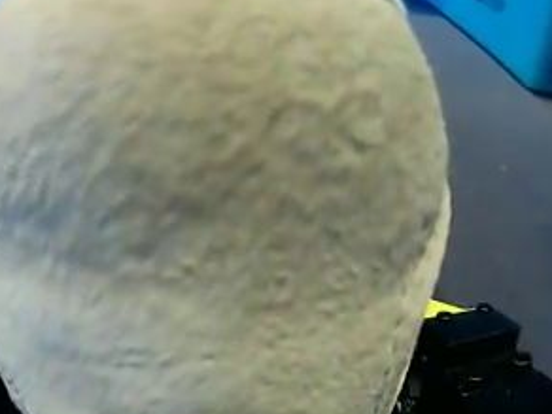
Q1. Say the depth of pixel (129, 218). Answer in a sentence.
A1. The camera is separated from pixel (129, 218) by 1.6 in.

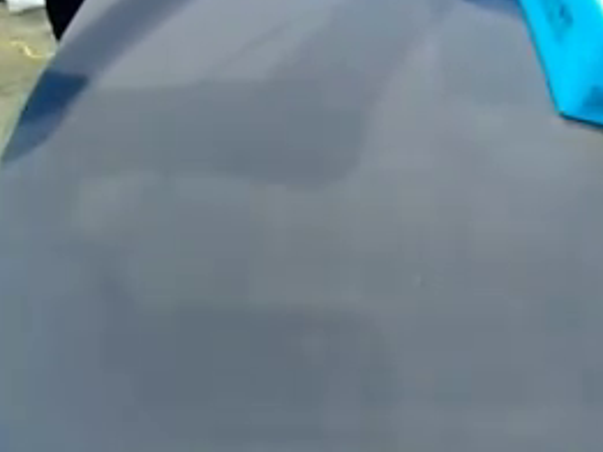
Q2. Say the depth of pixel (331, 201). Answer in a sentence.
A2. The camera is separated from pixel (331, 201) by 17.4 in.

